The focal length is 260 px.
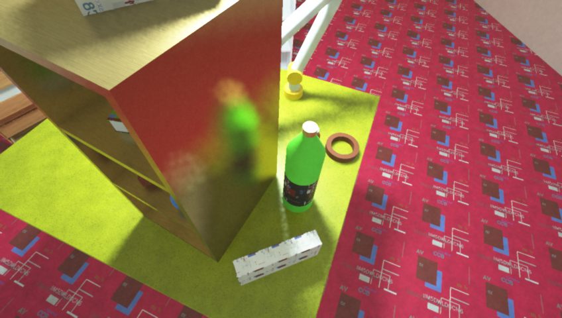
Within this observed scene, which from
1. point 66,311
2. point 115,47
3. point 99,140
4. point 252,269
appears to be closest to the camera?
point 115,47

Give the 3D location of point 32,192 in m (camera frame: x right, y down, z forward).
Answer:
(-0.714, 0.096, 0.757)

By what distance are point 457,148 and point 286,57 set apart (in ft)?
5.274

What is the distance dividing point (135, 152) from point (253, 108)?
0.663ft

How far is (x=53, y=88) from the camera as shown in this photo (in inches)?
15.49

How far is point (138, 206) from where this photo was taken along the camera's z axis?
2.213ft

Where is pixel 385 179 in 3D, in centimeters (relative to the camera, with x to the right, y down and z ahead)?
(72.2, 14.4, 182.2)

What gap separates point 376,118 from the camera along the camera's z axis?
2.159 meters

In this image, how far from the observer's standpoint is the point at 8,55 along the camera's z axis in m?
0.334

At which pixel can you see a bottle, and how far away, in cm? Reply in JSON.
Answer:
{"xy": [303, 168], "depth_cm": 56.3}

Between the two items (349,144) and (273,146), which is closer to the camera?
(273,146)

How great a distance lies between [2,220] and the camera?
156.9 cm

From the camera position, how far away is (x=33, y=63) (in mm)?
360

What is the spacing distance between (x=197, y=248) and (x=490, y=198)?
1.949 m

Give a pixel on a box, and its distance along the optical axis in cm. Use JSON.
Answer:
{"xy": [277, 257], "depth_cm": 58.7}

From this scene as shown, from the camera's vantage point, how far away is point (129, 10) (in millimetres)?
292

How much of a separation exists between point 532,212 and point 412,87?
1.297 metres

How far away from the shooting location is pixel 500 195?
5.843 ft

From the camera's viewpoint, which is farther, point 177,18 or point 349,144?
point 349,144
